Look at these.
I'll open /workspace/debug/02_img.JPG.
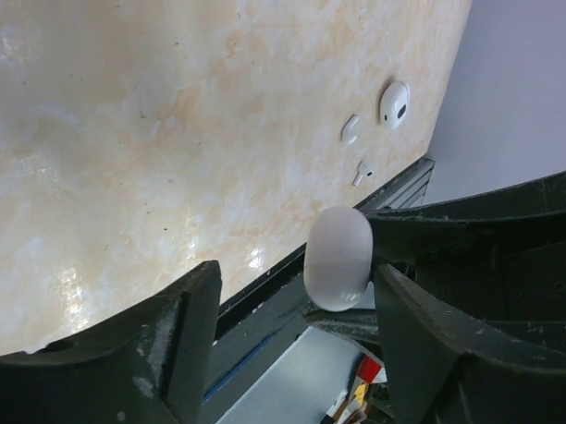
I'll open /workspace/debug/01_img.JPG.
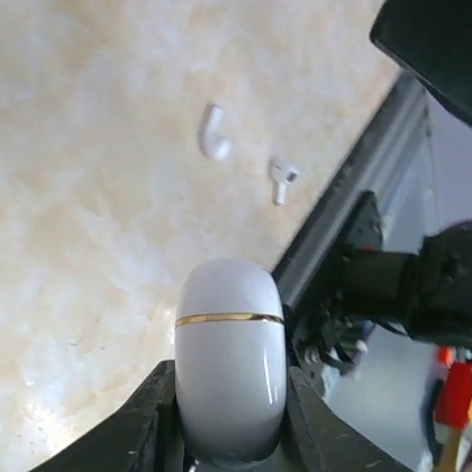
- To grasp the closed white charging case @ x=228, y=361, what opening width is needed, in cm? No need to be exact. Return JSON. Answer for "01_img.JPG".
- {"result_cm": 2}
